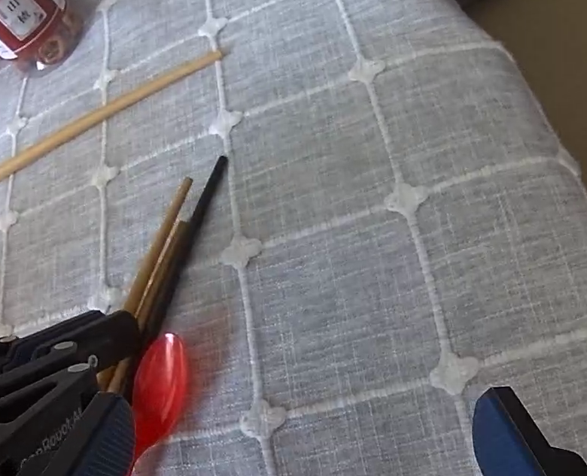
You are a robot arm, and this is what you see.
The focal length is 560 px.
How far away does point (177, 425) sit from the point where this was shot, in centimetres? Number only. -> 21
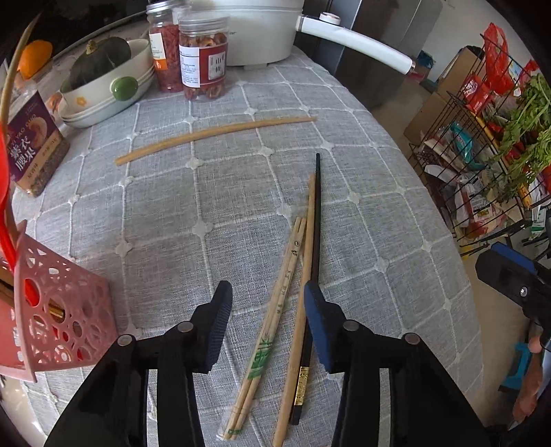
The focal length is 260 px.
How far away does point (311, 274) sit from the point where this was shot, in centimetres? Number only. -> 16
